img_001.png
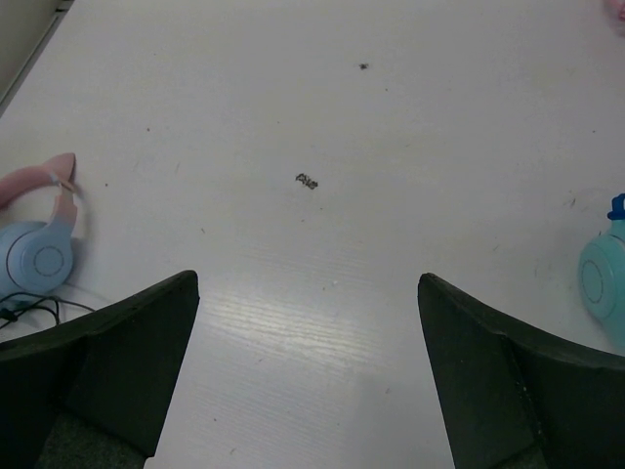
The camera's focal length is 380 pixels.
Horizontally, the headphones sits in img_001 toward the left.
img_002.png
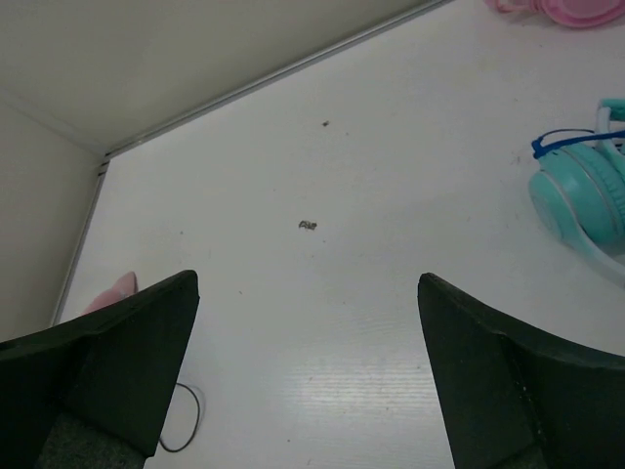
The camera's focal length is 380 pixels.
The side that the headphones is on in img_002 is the right.
